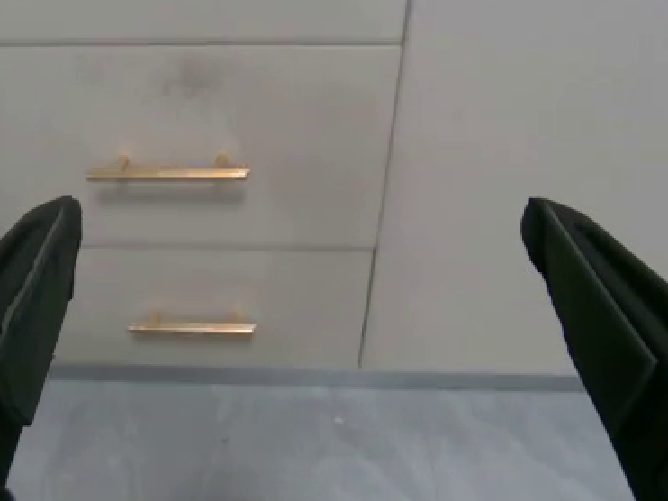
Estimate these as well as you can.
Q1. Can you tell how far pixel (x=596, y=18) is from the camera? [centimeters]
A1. 49.6 cm

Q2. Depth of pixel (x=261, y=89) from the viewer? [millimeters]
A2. 519 mm

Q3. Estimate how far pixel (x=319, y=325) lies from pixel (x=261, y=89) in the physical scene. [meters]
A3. 0.349 m

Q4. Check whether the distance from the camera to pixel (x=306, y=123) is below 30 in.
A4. yes

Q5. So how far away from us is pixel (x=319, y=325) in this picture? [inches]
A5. 30.3 in

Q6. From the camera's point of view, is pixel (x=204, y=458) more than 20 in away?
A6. yes

